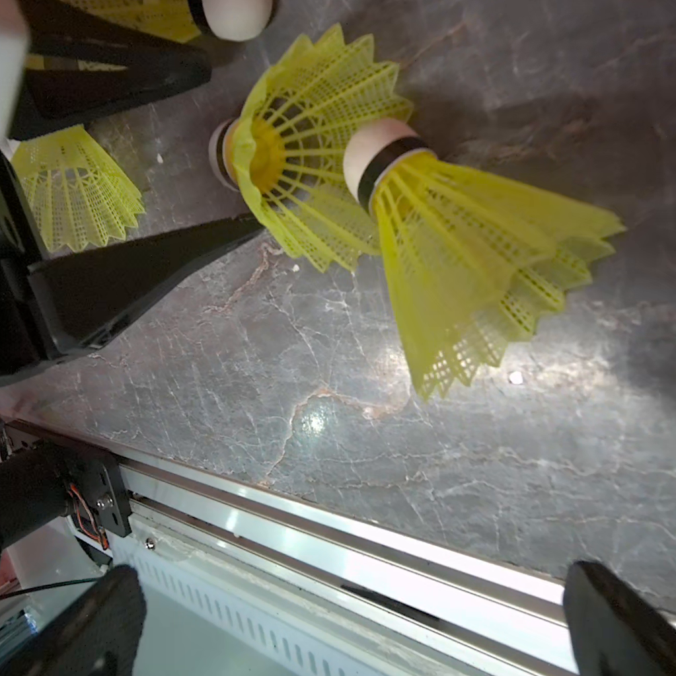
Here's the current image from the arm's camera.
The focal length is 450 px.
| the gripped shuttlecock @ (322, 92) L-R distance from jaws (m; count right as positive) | -0.011 |
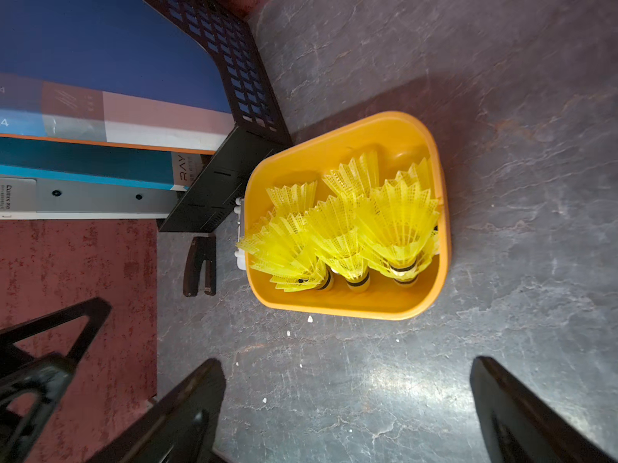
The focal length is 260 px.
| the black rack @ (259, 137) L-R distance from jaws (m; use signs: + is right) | -0.114 |
